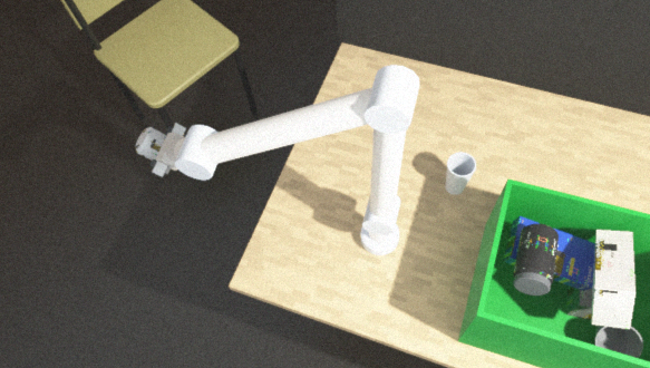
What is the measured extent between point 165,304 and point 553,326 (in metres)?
1.473

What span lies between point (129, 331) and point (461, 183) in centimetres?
144.7

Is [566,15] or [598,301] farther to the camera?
[566,15]

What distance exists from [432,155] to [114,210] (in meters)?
1.512

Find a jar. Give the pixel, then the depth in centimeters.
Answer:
[535, 259], 100.7 centimeters

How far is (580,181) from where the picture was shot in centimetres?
133.0

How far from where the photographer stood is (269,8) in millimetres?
2827

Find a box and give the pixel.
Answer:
(613, 279)

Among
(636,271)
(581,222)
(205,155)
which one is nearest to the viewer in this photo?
(205,155)

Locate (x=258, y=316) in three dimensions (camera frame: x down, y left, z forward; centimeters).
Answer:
(51.1, 26.0, 204.1)

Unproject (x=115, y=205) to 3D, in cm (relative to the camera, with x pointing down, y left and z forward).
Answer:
(9.5, 91.1, 231.8)

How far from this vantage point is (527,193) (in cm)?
110.2

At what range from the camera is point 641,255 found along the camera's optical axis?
3.814 feet

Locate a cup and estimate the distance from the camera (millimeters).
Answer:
[620, 340], 1119 millimeters

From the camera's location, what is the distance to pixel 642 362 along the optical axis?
909 millimetres

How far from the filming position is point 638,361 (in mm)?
910

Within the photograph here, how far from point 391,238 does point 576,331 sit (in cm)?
45.0

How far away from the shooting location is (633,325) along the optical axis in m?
1.150

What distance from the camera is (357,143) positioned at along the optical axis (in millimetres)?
1425
